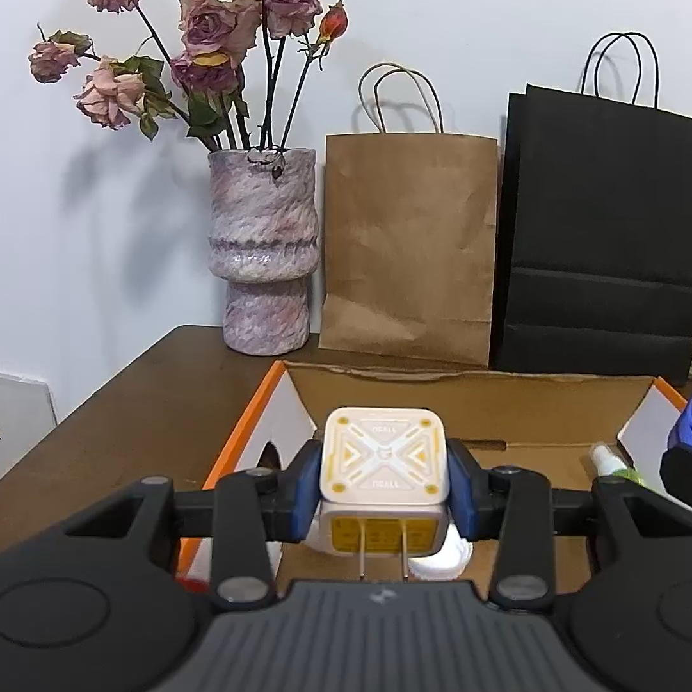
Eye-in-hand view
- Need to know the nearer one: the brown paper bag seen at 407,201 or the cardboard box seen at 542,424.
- The cardboard box
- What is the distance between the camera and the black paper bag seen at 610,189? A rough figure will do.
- 47 cm
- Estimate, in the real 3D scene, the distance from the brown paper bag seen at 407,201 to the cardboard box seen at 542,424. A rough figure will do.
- 30 cm
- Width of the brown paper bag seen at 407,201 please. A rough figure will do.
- 21 cm
